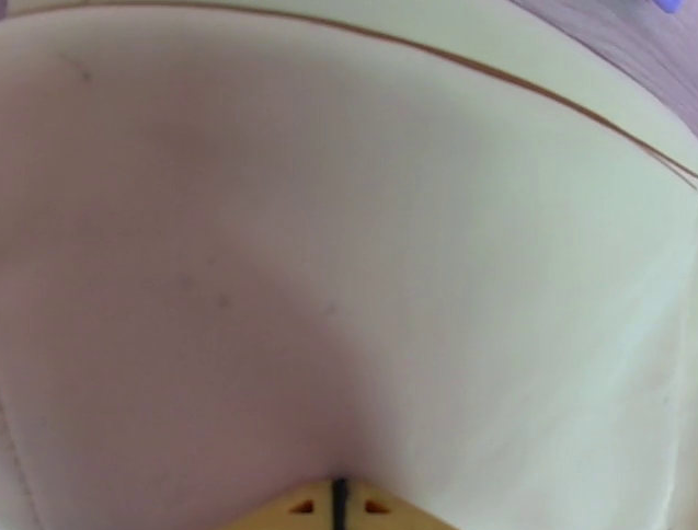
| the tan shirt @ (x=328, y=258) camera depth | 81 mm. |
| nearer the camera, the spot at pixel (x=639, y=76) or the spot at pixel (x=125, y=289) | The spot at pixel (x=125, y=289). |
| estimated 3D distance, the tan shirt @ (x=328, y=258) to the spot at pixel (x=610, y=418) | 117 mm. |
| shallower of the spot at pixel (x=216, y=518) and the spot at pixel (x=60, y=10) | The spot at pixel (x=60, y=10). |
| straight-line distance the spot at pixel (x=60, y=10) to the spot at pixel (x=102, y=164) | 31 mm. |
| viewer distance to the spot at pixel (x=201, y=220) | 72 mm. |
| the spot at pixel (x=610, y=418) distance from lens | 129 mm. |
